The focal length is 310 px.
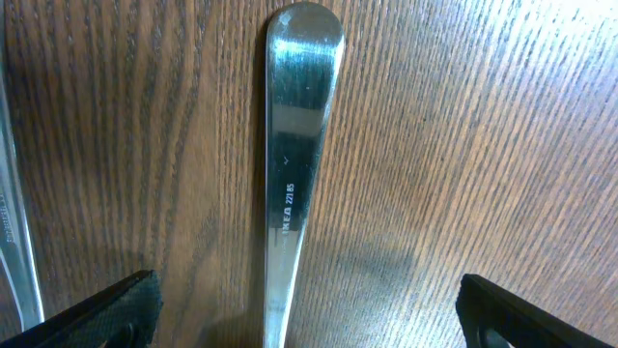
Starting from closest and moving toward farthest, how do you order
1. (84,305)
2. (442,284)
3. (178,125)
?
(84,305), (178,125), (442,284)

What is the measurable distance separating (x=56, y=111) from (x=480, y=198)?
0.430 ft

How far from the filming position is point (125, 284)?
0.08 metres

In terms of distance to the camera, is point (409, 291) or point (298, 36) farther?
point (409, 291)

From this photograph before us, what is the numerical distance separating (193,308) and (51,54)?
0.308 feet

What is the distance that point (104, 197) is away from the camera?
9.9 cm

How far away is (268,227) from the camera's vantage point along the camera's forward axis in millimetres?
100

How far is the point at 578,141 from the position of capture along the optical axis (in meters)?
0.09

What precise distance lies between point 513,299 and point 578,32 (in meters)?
0.07

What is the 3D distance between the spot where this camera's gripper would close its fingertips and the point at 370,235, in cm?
2.8

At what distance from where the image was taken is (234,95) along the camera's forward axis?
0.09 metres

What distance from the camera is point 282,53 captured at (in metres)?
0.08

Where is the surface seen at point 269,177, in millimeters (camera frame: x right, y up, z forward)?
(-11, -1, 92)

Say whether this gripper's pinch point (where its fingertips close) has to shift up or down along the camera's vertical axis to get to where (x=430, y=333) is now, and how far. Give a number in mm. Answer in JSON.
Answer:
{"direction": "down", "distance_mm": 30}

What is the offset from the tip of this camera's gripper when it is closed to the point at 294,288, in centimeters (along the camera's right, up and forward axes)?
(-0.4, -0.8, 2.0)

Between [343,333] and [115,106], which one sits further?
[343,333]

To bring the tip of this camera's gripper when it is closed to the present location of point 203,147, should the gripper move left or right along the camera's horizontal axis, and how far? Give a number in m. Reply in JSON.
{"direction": "left", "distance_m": 0.030}

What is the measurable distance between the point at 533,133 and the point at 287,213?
78 millimetres

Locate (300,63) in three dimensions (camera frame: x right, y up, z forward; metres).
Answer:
(-0.001, 0.028, 0.080)

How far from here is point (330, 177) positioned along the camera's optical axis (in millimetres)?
98

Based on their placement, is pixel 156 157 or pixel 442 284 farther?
pixel 442 284

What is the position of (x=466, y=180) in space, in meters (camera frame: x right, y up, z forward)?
(0.051, -0.002, 0.099)

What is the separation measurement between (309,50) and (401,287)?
8.9 centimetres

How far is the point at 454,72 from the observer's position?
0.281 feet

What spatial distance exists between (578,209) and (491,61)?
0.06 metres

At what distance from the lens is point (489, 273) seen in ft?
0.37

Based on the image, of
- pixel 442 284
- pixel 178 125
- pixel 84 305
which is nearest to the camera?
pixel 84 305
